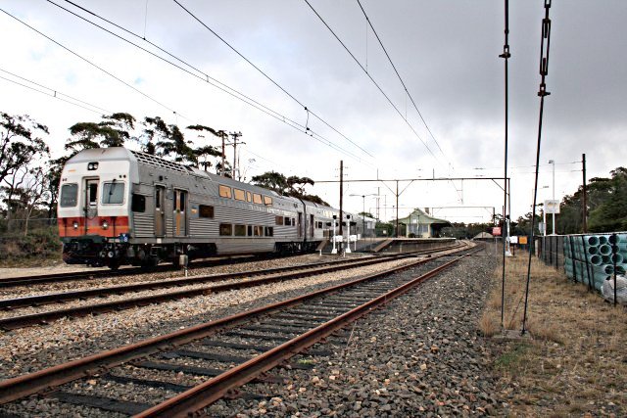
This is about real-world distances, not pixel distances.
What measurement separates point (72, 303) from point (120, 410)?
21.0 feet

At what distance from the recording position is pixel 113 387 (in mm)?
4703

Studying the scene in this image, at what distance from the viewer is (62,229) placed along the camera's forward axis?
49.4 ft

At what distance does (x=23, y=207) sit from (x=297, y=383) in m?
36.8

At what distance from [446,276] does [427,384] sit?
499 inches

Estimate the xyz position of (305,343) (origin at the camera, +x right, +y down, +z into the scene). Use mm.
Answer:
(-111, 1792, 6371)

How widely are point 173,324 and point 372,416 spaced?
4.62m

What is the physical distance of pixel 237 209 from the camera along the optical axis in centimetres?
2169

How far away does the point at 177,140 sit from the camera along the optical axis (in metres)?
40.6

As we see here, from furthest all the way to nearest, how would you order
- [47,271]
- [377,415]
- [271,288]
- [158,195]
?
[47,271]
[158,195]
[271,288]
[377,415]

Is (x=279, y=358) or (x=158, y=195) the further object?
(x=158, y=195)

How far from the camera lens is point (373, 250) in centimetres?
3894

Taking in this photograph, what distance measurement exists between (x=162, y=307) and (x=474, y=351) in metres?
5.96

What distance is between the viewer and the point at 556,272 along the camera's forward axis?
62.7 feet

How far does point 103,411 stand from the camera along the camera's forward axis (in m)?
4.13

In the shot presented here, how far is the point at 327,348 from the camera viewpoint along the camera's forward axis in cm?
643

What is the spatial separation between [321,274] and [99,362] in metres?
12.5

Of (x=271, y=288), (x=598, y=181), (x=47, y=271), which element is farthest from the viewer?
(x=598, y=181)

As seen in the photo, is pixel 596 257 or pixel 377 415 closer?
pixel 377 415

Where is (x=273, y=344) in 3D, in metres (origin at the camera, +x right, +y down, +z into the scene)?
(-0.54, 1.85, 6.52)

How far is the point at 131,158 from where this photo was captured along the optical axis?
14789 mm

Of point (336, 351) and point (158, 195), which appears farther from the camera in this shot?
point (158, 195)

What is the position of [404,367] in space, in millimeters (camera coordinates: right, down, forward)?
(1047, 1834, 5516)
